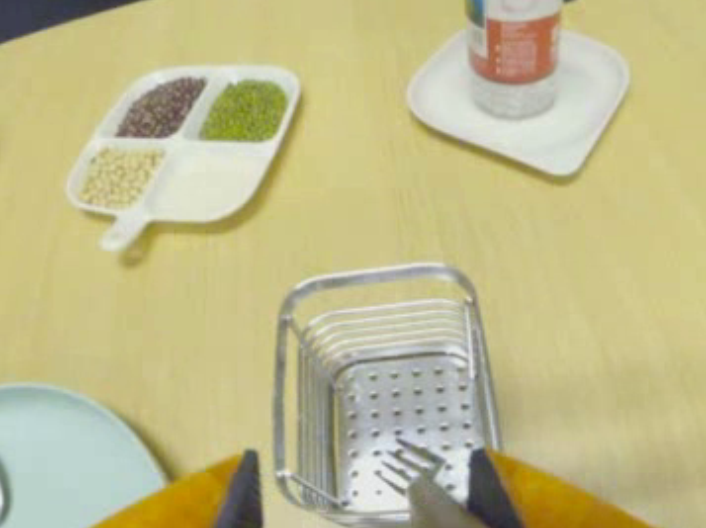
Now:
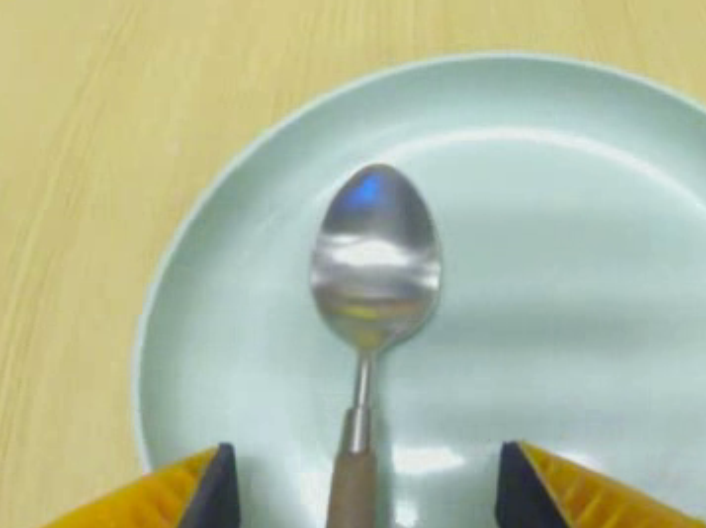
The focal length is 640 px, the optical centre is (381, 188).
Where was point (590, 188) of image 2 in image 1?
[76, 466]
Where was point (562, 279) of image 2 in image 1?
[60, 519]
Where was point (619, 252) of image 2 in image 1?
[87, 505]
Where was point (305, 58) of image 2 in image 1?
out of view
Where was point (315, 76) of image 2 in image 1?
out of view
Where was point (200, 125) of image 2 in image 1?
out of view
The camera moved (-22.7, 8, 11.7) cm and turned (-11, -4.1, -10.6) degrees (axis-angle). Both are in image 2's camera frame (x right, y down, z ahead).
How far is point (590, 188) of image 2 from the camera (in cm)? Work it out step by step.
Match in image 1: (76, 466)
Lens distortion: too large to triangulate
Depth: about 19.4 cm
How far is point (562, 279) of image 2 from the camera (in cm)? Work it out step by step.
Match in image 1: (60, 519)
Lens distortion: too large to triangulate
Depth: about 18.0 cm
